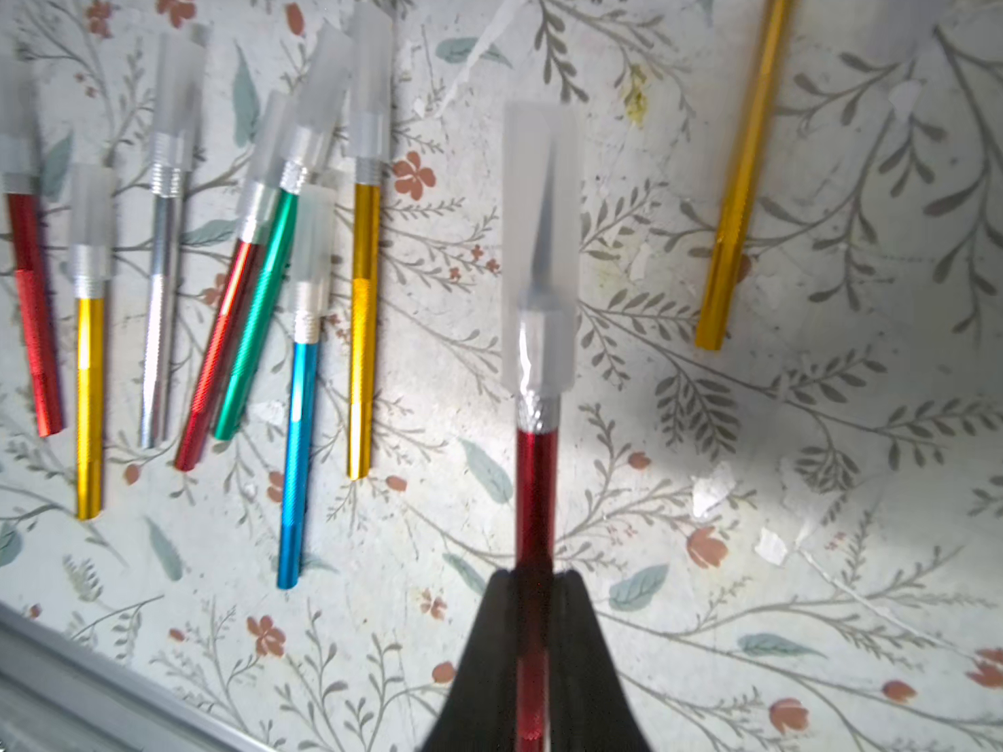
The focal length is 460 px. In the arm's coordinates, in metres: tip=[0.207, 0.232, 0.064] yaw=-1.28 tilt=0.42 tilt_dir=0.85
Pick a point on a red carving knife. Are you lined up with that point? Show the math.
Red carving knife: pixel (535, 494)
Going straight down, the gripper lands at: (583, 485)
Error right in the picture ≈ 0.001 m
Error up in the picture ≈ 0.026 m
Picture right, in the arm's axes = (cos(yaw), sin(yaw)) = (cos(-1.28), sin(-1.28)) = (0.287, -0.958)
Picture up, in the arm's axes = (-sin(yaw), cos(yaw)) = (0.958, 0.287)
Move = error right * picture right + error up * picture up = 0.001 * (0.287, -0.958) + 0.026 * (0.958, 0.287) = (0.025, 0.007) m
Goal = tip + move = (0.207, 0.232) + (0.025, 0.007) = (0.232, 0.239) m
Length of the move = sqrt(0.025^2 + 0.007^2) = 0.026 m
Lined up (within 0.02 m)? 0.026 >= 0.02, so no
